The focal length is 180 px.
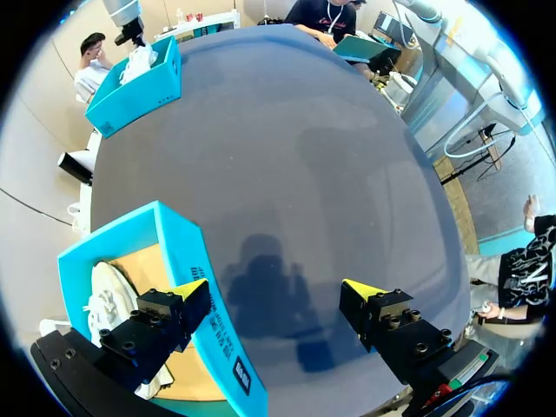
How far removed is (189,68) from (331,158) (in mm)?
623

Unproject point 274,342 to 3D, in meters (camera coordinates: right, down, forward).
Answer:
(-0.002, 0.229, 0.265)

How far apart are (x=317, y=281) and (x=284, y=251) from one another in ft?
0.260

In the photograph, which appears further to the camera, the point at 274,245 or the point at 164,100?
the point at 164,100

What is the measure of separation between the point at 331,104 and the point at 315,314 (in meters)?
0.502

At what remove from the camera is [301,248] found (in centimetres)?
31.6

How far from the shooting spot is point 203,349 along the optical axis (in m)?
0.142

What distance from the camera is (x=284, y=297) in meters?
0.291

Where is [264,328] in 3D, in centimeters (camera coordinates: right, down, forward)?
(-2.0, 20.1, 27.3)

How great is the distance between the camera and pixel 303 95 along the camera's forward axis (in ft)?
1.410

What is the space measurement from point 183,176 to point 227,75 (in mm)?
381

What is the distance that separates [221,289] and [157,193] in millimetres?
239

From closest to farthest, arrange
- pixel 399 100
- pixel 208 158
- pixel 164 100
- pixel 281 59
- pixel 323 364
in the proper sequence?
1. pixel 323 364
2. pixel 208 158
3. pixel 164 100
4. pixel 281 59
5. pixel 399 100

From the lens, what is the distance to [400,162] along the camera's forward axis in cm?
38.5

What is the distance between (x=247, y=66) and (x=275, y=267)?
24.25 inches

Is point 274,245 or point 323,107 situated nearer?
point 274,245

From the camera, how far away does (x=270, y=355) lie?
25.7 centimetres

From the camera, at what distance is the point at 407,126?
43.0 centimetres

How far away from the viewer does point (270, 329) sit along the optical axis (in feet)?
0.895

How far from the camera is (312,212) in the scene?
0.335m

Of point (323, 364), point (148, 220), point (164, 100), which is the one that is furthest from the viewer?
point (164, 100)

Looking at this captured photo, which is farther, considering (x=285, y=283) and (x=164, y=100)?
(x=164, y=100)

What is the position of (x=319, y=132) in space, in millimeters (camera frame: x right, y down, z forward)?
(100, -186, 391)
